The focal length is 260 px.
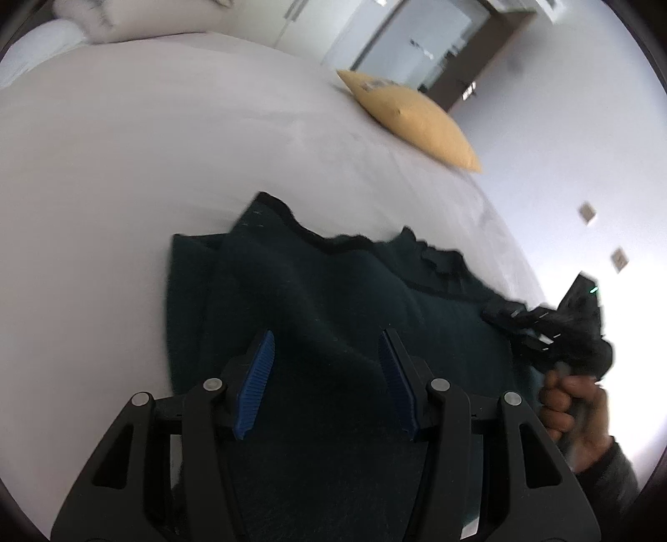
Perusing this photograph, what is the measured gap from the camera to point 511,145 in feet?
4.588

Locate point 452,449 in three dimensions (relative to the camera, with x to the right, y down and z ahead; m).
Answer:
(0.031, 0.043, 0.046)

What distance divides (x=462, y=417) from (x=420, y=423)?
12mm

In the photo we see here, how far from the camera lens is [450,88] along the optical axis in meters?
1.819

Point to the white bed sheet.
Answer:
(167, 167)

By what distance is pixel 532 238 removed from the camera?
1.257 meters

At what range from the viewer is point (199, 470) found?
0.043 m

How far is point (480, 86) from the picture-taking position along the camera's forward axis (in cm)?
158.1

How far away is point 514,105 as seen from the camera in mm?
1324

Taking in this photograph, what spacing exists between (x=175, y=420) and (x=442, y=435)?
2.98 inches

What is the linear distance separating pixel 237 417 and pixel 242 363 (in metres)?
0.022

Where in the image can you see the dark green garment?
(334,316)

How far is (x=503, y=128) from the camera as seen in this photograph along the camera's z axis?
1442 mm

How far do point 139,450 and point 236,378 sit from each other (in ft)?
0.137

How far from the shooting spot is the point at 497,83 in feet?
4.663

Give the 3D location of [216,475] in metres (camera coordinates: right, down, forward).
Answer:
(-0.025, 0.047, 0.042)

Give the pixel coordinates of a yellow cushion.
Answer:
[412,121]
